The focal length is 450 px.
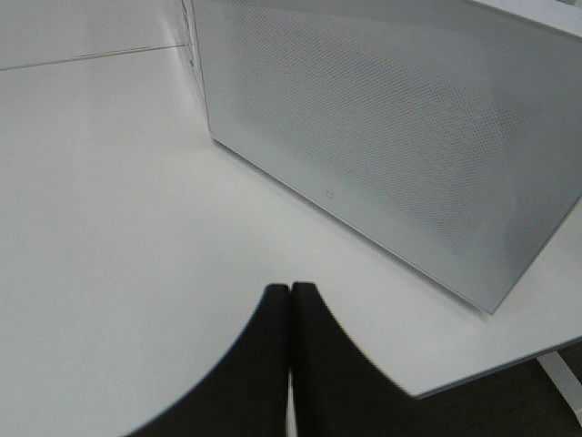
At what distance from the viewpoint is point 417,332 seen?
38.1 cm

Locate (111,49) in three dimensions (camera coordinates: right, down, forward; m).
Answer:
(-0.256, -0.214, 0.651)

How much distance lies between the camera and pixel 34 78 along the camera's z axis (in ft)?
1.97

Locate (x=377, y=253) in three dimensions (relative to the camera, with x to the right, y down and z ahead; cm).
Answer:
(8.5, 5.3, 43.2)

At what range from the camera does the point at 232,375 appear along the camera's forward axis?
0.07 meters

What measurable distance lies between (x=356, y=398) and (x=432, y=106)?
267 millimetres

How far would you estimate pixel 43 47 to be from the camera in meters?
0.65

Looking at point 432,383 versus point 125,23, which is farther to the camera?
point 125,23

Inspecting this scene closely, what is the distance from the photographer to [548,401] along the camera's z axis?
1052mm

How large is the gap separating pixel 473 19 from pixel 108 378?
1.161ft

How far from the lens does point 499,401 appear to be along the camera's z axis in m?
1.05

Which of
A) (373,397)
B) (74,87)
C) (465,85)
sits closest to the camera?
(373,397)

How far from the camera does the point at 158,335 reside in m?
0.37

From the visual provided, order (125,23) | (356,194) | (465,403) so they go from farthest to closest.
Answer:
(465,403), (125,23), (356,194)

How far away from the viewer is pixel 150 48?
657 mm

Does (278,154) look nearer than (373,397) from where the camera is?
No

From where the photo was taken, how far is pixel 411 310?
1.290ft

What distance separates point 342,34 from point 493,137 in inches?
4.97

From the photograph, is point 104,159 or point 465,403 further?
point 465,403

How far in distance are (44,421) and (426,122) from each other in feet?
1.14

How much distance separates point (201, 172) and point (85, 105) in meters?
0.20

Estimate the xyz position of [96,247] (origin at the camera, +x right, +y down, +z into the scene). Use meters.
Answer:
(-0.182, 0.046, 0.428)

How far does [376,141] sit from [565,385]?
1040 millimetres
